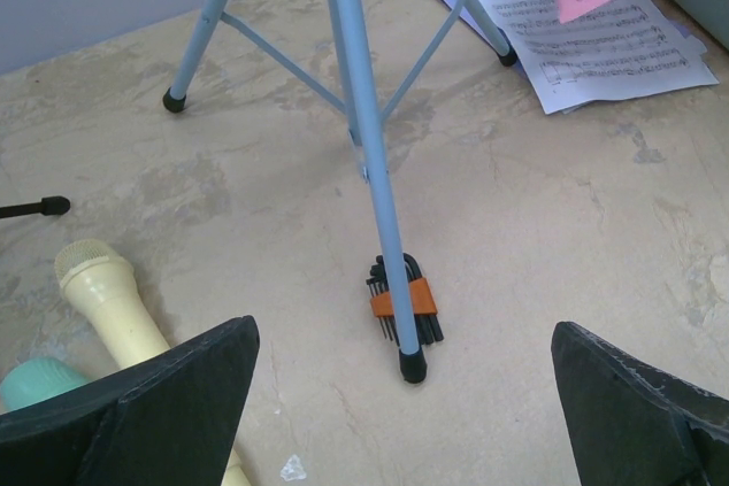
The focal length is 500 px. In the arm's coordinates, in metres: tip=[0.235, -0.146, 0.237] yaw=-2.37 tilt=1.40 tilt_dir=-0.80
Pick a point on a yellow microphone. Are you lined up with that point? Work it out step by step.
Yellow microphone: at (94, 274)
Spot straight below the gripper: (416, 459)
Gap right in the picture ≈ -0.236 m
Gap up in the picture ≈ 0.117 m
Picture right, in the arm's axes = (cos(yaw), sin(yaw)) = (cos(-2.37), sin(-2.37)) = (-0.717, -0.697)
Picture up, in the arm's axes = (-sin(yaw), cos(yaw)) = (0.697, -0.717)
Move = gap right × picture right + gap up × picture up = -0.236 × (-0.717, -0.697) + 0.117 × (0.697, -0.717) = (0.251, 0.081) m
Target = tip + move = (0.235, -0.146) + (0.251, 0.081) = (0.486, -0.065) m
Distance to move = √(0.251² + 0.081²) = 0.264 m
Lined up (within 0.02 m)? 0.264 ≥ 0.02, so no
